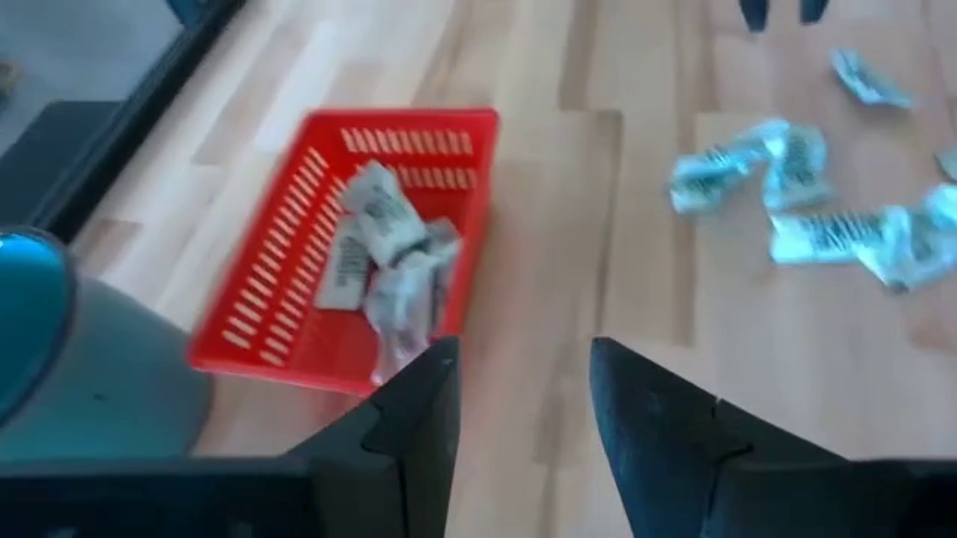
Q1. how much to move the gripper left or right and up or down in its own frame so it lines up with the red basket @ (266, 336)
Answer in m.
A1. 0.12 meters left, then 0.06 meters down

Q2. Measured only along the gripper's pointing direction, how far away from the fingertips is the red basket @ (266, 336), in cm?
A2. 12 centimeters

